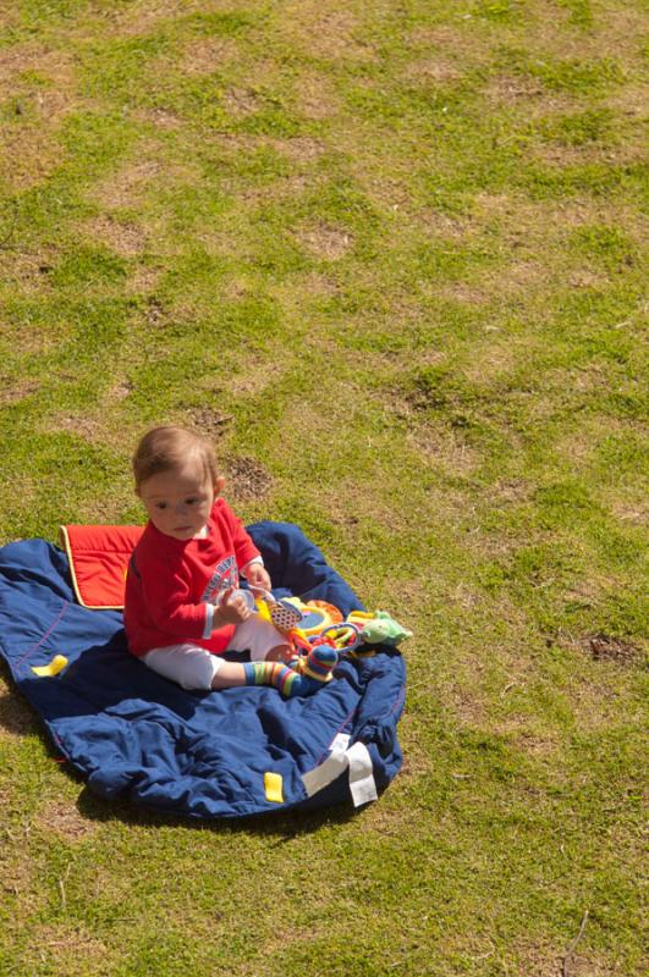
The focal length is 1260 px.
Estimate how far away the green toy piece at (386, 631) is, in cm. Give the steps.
Endpoints: (360, 632), (411, 632)
Physical span ~ 21.6 cm
Apparent span = 411 - 360 = 51 px
Distance from the camera = focal length * physical span / apparent span = 1260 * 21.6 / 51 = 533.6 cm
